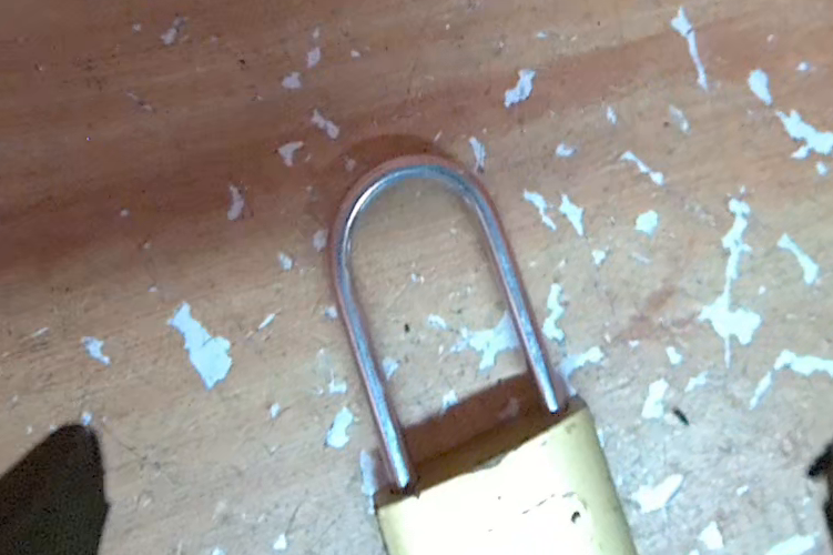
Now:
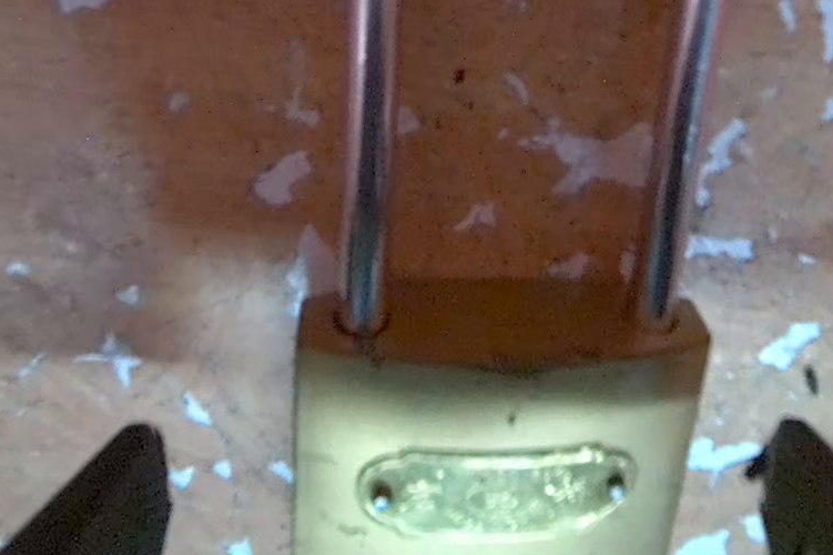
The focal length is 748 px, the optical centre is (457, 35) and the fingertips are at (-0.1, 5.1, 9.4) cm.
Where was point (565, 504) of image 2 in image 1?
[554, 542]
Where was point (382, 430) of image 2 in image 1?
[436, 540]
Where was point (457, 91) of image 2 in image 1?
[409, 338]
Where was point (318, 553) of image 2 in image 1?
out of view
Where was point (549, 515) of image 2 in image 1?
[548, 553]
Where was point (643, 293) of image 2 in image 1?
[547, 401]
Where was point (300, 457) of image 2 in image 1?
out of view
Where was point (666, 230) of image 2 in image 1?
[538, 357]
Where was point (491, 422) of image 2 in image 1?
[491, 506]
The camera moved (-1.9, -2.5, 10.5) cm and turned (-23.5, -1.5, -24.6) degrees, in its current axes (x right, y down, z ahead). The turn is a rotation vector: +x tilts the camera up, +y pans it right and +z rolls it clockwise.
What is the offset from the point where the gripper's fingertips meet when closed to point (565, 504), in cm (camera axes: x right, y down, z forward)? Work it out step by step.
Match in image 1: (554, 542)
Lens distortion: small
Corrected for the turn = (554, 542) rotated by (23.5, 1.5, 24.6) degrees = (430, 182)
Disparity in y = 182 - 504 = -322 px
Pixels from centre = 182 - 35 = 147 px
Depth = (focal length * move down - pixels from centre * move ahead) / disparity = (748 * (-2.5) - 147 * 10.5) / (-322) = (-1870 - 1543.5) / (-322) = -3413.5 / (-322) = 10.6 cm
Right of the camera: about 1.5 cm
Down from the camera: about 6.2 cm
From the fingertips = (right, down, depth) - fingertips = (1.5, 6.2, 10.6) - (-0.1, 5.1, 9.4) = (1.6, 1.1, 1.2) cm
Is that point where the fingertips would close? maybe
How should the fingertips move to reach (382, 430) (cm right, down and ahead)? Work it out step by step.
Match in image 1: (436, 540)
Lens distortion: small
Corrected for the turn = (436, 540) rotated by (23.5, 1.5, 24.6) degrees = (340, 141)
Disparity in y = 141 - 430 = -289 px
Pixels from centre = 141 - 35 = 106 px
Depth = (focal length * move down - pixels from centre * move ahead) / disparity = (748 * (-2.5) - 106 * 10.5) / (-289) = (-1870 - 1113) / (-289) = -2983 / (-289) = 10.3 cm
Right of the camera: about -1.0 cm
Down from the camera: about 5.1 cm
From the fingertips = (right, down, depth) - fingertips = (-1.0, 5.1, 10.3) - (-0.1, 5.1, 9.4) = (-0.9, 0.0, 0.9) cm
Is that point where the fingertips would close? maybe
